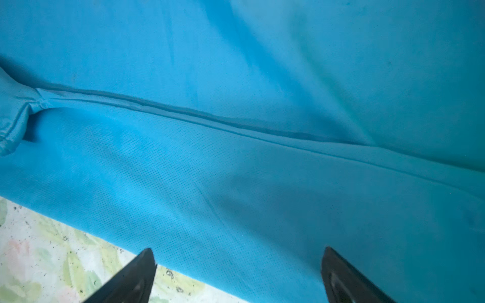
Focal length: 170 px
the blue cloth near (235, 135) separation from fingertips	7.3 centimeters
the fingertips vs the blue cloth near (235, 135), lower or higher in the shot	lower
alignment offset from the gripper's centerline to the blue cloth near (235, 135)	0.3 centimeters left / 4.6 centimeters up
